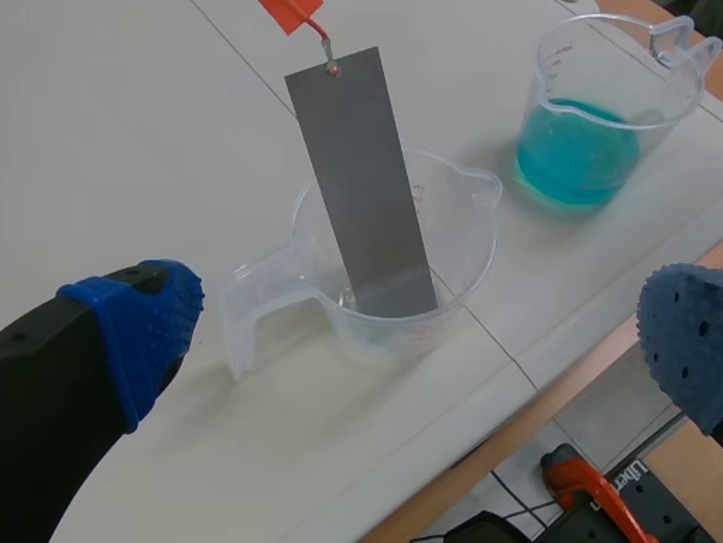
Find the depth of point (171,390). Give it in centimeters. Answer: 30.0 cm
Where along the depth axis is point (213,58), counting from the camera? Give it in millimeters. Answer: 431 mm
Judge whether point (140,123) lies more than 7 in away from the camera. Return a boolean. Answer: true
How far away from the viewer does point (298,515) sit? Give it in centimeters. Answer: 27.2 cm
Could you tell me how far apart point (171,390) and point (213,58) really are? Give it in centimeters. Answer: 26.5 cm
